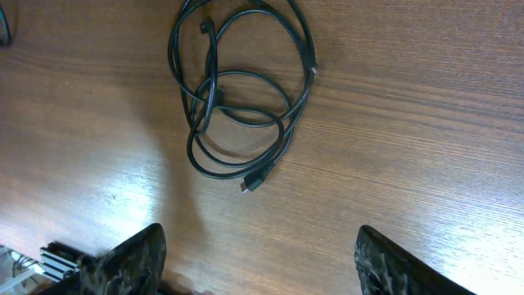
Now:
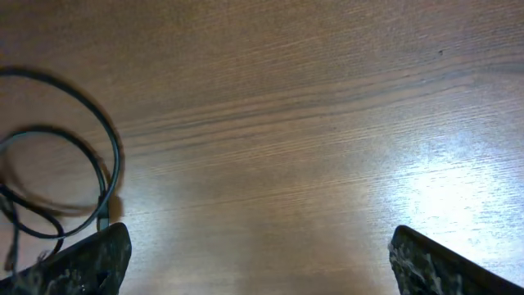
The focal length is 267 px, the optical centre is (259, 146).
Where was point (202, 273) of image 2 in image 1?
[309, 242]
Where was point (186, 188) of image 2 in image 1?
[345, 154]
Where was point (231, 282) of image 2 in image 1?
[334, 263]
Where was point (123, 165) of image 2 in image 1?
[295, 109]
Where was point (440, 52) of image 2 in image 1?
out of view
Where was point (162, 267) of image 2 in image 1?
[272, 220]
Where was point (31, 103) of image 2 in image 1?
[244, 23]
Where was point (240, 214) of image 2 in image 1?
[386, 200]
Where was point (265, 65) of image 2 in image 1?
[505, 66]
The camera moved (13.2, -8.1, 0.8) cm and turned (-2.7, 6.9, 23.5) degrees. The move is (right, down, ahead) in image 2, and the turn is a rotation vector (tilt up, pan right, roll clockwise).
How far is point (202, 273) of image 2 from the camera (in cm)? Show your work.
Match in image 1: (309, 242)
Lens distortion: small
Corrected for the turn = (309, 242) rotated by (2.7, -6.9, -23.5) degrees = (307, 206)
Parallax in x = 307 - 202 = 105 px
Pixels from centre = 307 - 259 = 48 px
Depth = (focal length * move right - pixels from centre * move ahead) / parallax = (267 * 13.2 - 48 * 0.8) / 105 = (3524.4 - 38.4) / 105 = 3486 / 105 = 33.2 cm
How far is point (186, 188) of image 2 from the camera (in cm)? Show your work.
Match in image 1: (345, 154)
Lens distortion: small
Corrected for the turn = (345, 154) rotated by (2.7, -6.9, -23.5) degrees = (305, 114)
Parallax in x = 305 - 186 = 119 px
Pixels from centre = 305 - 259 = 46 px
Depth = (focal length * move right - pixels from centre * move ahead) / parallax = (267 * 13.2 - 46 * 0.8) / 119 = (3524.4 - 36.8) / 119 = 3487.6 / 119 = 29.3 cm
